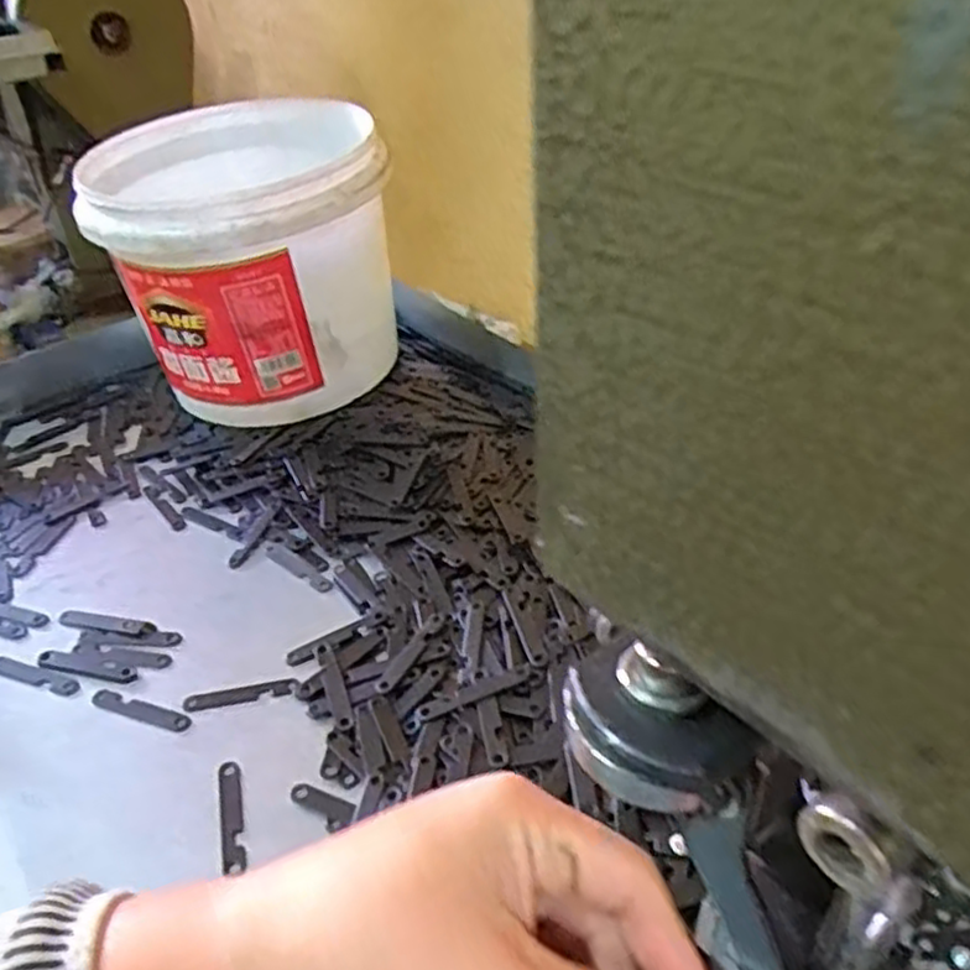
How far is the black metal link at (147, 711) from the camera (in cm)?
38.6
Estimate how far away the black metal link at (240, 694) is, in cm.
39.0
